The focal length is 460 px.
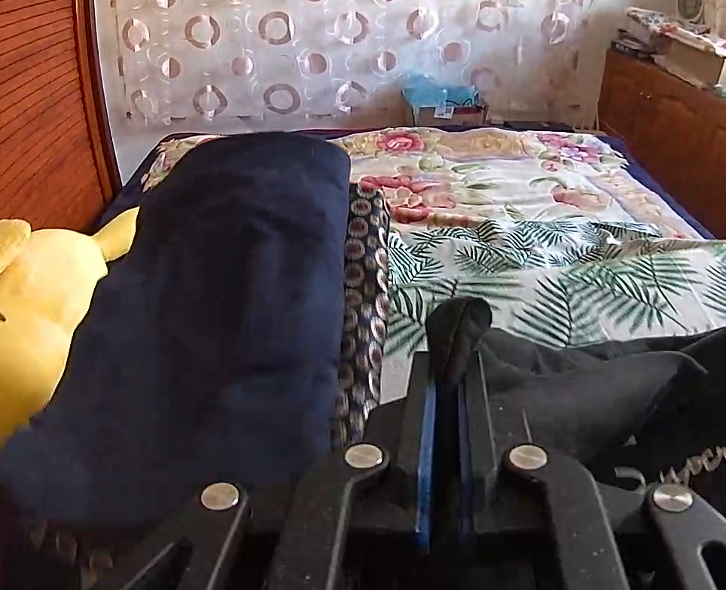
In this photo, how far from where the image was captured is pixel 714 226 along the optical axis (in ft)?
4.243

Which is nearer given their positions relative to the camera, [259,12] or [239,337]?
[239,337]

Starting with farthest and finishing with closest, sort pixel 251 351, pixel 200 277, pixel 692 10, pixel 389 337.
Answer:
pixel 692 10
pixel 389 337
pixel 200 277
pixel 251 351

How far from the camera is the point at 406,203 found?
1.004 meters

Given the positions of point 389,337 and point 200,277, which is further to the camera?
point 389,337

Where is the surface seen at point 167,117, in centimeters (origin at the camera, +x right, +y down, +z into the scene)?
(-88.0, -73.2, 178.7)

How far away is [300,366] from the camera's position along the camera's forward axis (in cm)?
22.1

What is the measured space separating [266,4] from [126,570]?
1.924 m

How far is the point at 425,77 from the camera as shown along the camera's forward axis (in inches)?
70.65

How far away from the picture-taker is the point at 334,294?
25.5 centimetres

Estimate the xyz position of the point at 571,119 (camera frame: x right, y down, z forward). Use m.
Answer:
(0.965, -0.827, 1.910)

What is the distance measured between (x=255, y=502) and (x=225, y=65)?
1.952m

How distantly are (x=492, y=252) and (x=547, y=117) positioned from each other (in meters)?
1.458

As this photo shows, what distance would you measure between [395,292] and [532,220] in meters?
0.710

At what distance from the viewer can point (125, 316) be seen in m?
0.239

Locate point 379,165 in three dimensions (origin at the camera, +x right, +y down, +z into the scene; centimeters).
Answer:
(3.7, -33.4, 116.8)

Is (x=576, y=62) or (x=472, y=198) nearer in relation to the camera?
(x=472, y=198)

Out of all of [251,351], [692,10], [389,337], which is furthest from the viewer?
[692,10]

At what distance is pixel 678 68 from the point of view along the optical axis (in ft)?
4.355

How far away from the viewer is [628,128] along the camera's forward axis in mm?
1708

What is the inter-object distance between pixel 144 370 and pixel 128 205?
0.911 metres

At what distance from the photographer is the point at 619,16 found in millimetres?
1597

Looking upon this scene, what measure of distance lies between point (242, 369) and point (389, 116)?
1.859 metres
